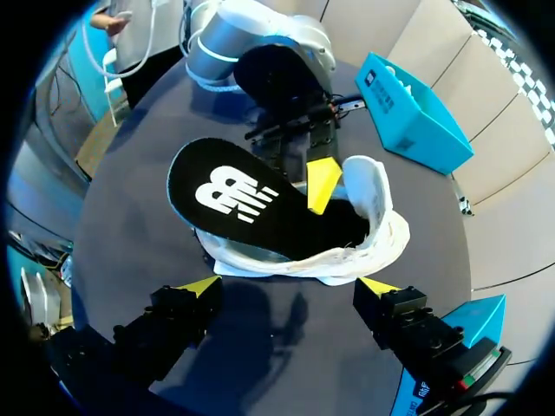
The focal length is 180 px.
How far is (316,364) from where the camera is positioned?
0.628 ft

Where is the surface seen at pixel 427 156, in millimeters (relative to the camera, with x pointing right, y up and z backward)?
(368, 152, -366)

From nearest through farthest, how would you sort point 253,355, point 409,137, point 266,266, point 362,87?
point 266,266 < point 253,355 < point 409,137 < point 362,87

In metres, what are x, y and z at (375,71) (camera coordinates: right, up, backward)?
(0.256, 0.421, -0.373)

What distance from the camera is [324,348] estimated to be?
0.665 feet

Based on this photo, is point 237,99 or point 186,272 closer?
point 186,272

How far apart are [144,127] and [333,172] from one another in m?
0.40

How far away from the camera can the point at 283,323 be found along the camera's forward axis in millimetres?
208

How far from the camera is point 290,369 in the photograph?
0.600 feet

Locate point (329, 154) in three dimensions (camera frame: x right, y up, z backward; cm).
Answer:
(3.4, 5.0, -14.6)

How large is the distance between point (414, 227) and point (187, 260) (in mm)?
409

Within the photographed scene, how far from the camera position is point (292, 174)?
0.29 metres

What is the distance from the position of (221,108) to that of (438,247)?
570mm

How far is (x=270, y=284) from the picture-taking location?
22.4 cm

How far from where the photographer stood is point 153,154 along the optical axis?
251 mm

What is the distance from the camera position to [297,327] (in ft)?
0.69

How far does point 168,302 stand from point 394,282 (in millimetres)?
317

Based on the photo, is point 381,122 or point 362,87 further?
point 362,87

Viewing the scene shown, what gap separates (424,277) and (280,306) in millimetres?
289

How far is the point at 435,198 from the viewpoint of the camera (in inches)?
14.48

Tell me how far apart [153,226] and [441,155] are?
0.65 m

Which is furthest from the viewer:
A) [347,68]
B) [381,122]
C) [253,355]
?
[347,68]
